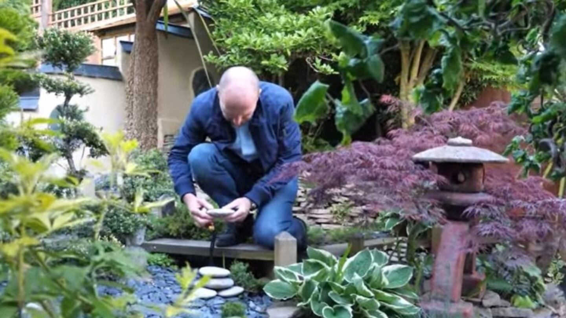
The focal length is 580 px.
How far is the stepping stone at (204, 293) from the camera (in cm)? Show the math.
Edges: (195, 292), (217, 294)
Physical size ≈ 8.4 cm
Apparent size = √((217 − 195)² + (294 − 292)²) = 22 px
Distance from the camera = focal length × physical size / apparent size = 580 × 8.4 / 22 = 221.5 cm
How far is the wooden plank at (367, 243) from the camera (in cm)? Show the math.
Edges: (321, 248), (396, 238)
Physical size ≈ 36.7 cm
Apparent size = √((396 − 321)² + (248 − 238)²) = 76 px
Distance from the camera = focal length × physical size / apparent size = 580 × 36.7 / 76 = 280.1 cm
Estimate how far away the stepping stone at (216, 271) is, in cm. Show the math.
Edges: (198, 271), (230, 271)
Physical size ≈ 12.5 cm
Apparent size = 230 − 198 = 32 px
Distance from the camera = focal length × physical size / apparent size = 580 × 12.5 / 32 = 226.6 cm
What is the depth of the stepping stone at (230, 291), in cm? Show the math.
Edges: (219, 296), (243, 288)
Physical size ≈ 9.9 cm
Apparent size = √((243 − 219)² + (296 − 288)²) = 25 px
Distance from the camera = focal length × physical size / apparent size = 580 × 9.9 / 25 = 229.7 cm
